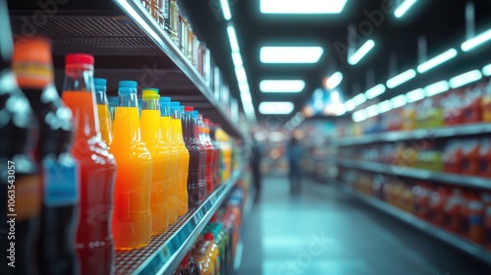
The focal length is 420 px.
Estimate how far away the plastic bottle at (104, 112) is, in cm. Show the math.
Edge pixels: (100, 78), (108, 146)
True size ≈ 17.3 cm
Apparent size = √((108 − 100)² + (146 − 78)²) = 68 px
Distance = focal length × true size ÷ apparent size = 420 × 17.3 ÷ 68 = 106.9 cm
